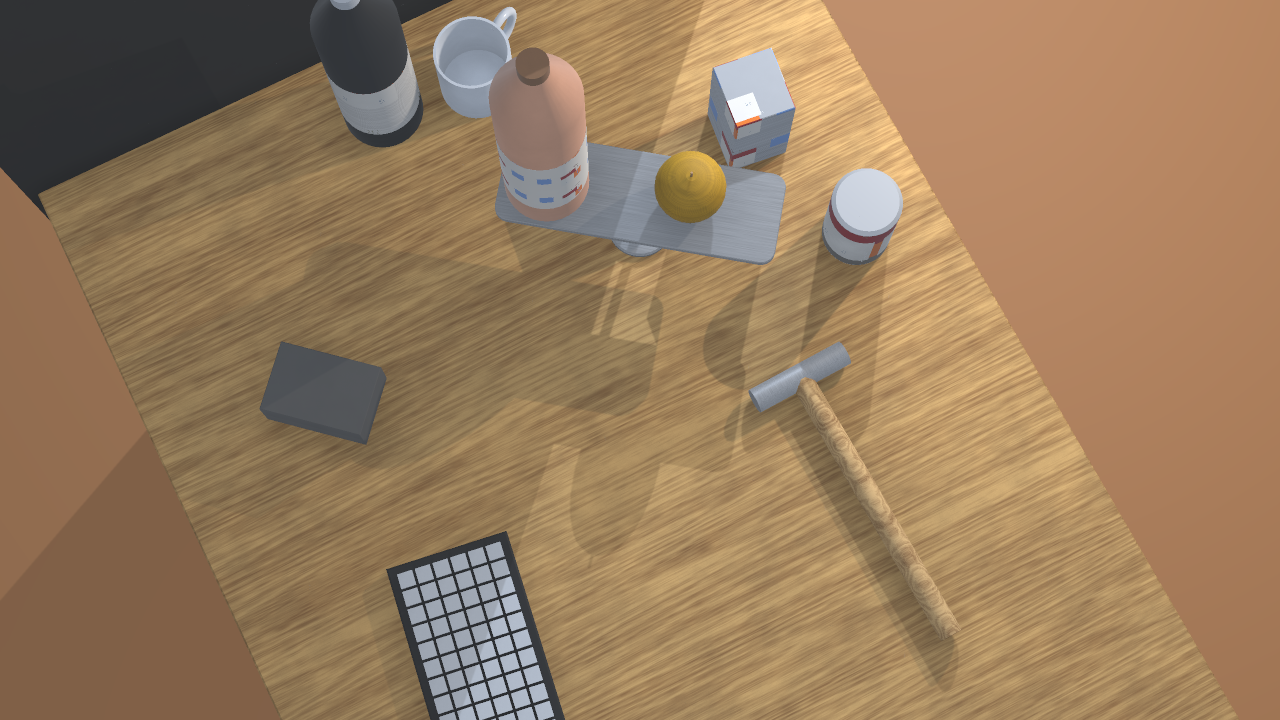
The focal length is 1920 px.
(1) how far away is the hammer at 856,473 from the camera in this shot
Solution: 199 centimetres
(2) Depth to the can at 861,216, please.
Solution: 197 centimetres
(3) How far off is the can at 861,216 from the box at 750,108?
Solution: 16 centimetres
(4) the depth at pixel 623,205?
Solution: 198 centimetres
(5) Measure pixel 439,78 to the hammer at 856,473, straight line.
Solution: 61 centimetres
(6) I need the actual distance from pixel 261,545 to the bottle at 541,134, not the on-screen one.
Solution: 56 centimetres
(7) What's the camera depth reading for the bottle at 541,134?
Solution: 175 centimetres
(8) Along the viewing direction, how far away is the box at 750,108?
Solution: 198 centimetres
